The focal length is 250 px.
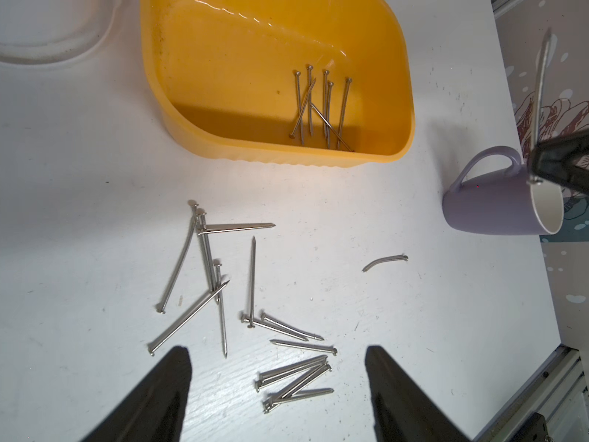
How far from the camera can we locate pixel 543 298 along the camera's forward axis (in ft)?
1.667

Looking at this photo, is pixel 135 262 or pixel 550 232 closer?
pixel 135 262

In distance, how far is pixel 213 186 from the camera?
8.51 inches

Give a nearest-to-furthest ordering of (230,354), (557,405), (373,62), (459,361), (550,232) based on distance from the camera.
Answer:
(230,354) < (373,62) < (550,232) < (459,361) < (557,405)

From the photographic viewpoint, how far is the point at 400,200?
335mm

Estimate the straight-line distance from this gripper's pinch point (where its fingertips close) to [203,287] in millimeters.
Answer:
130

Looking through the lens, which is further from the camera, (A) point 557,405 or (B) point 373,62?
(A) point 557,405

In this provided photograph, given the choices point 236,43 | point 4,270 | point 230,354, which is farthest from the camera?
point 236,43

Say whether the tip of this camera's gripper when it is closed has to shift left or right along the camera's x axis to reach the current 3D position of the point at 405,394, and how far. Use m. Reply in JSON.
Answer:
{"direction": "right", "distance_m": 0.036}

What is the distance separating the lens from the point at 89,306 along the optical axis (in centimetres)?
16.7

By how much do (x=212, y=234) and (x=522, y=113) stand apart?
28.08 inches

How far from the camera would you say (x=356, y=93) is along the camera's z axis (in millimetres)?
304

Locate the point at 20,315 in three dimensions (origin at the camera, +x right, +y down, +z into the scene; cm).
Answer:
(-17.6, 5.6, 14.9)

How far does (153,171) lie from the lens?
0.193 meters

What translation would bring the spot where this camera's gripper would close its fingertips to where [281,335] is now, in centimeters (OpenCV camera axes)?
(-0.8, 5.3, 14.0)

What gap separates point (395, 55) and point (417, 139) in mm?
142

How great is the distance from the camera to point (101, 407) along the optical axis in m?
0.165

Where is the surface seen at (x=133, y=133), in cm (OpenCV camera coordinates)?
(-12.8, -6.5, 18.8)

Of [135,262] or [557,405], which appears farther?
[557,405]

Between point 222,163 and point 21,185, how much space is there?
0.137 meters

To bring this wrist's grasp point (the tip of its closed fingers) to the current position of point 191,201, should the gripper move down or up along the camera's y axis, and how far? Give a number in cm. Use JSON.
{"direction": "up", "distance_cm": 6.4}

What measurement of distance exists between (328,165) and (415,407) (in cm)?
21.5

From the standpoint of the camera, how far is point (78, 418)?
0.159 meters

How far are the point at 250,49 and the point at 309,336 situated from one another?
10.72 inches

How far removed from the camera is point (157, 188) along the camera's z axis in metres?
0.194

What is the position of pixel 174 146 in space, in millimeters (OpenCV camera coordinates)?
(-102, -59, 203)

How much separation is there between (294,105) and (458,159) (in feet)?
0.989
